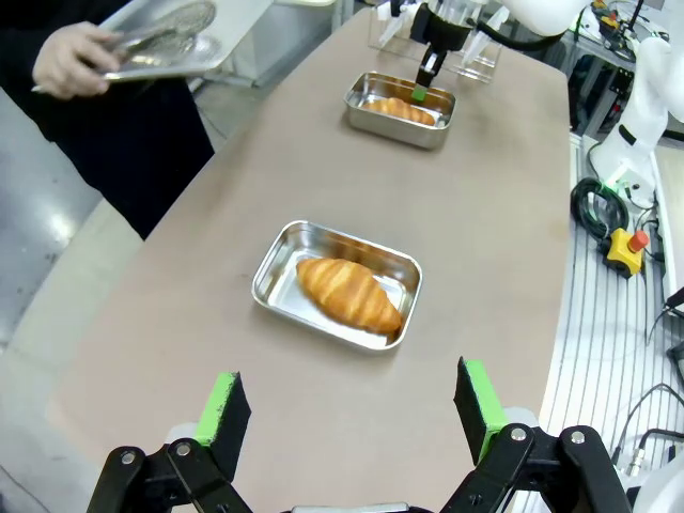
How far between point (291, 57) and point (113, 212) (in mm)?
1526

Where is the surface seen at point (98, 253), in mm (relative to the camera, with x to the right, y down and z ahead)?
(-1121, -39, 1545)

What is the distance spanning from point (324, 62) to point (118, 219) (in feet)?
4.502

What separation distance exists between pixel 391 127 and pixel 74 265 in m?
1.621

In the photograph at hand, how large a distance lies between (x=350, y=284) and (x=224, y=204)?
24.4cm

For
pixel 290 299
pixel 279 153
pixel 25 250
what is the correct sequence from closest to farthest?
pixel 290 299 < pixel 279 153 < pixel 25 250

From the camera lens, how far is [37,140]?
1.947 meters

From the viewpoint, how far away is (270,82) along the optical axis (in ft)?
7.150

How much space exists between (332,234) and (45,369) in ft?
5.099

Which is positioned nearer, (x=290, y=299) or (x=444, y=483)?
(x=444, y=483)

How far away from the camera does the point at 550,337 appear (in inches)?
18.92

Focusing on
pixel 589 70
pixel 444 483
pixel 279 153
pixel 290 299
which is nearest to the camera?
pixel 444 483

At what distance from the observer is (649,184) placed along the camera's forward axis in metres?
0.744

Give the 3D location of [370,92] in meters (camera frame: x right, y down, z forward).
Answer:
(0.054, -0.330, 0.704)

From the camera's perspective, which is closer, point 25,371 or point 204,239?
point 204,239

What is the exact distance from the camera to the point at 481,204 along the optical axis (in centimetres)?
58.9

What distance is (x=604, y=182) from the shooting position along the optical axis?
2.619 ft

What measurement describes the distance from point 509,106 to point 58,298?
1.855 metres

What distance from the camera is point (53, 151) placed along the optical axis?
188.6 cm

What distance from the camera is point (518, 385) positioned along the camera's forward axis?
445mm

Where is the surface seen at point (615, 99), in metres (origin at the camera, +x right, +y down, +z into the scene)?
(1.537, -0.915, 1.666)

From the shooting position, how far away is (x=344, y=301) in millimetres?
456

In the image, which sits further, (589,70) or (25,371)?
(589,70)
